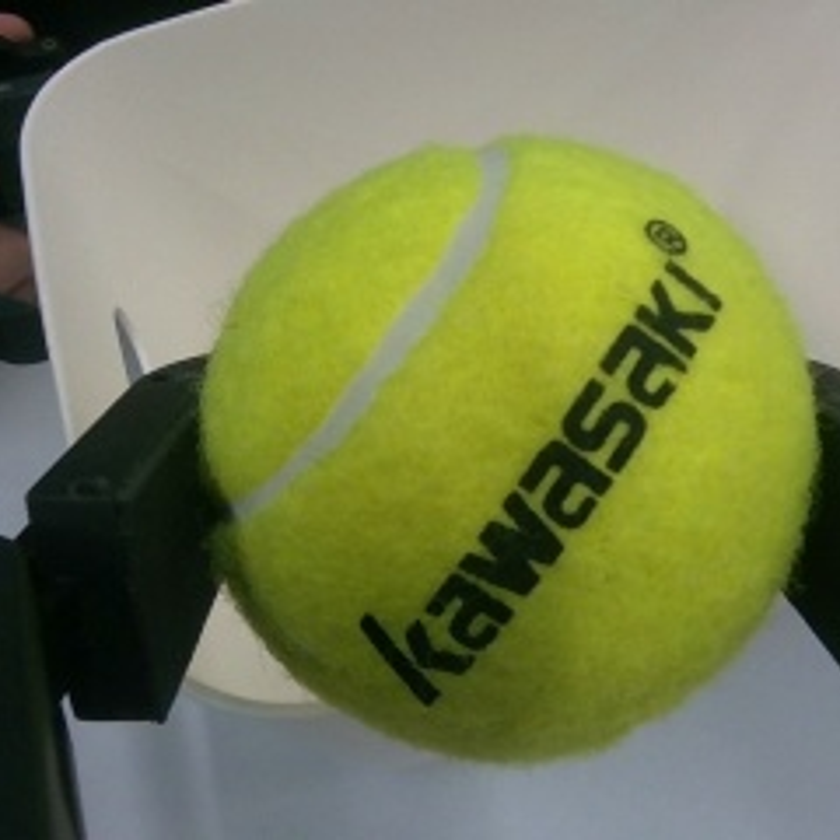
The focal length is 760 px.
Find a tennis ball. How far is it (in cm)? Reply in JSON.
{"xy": [509, 411], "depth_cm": 6.7}
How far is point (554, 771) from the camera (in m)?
0.238
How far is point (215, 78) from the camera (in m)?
0.213
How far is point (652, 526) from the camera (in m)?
0.070
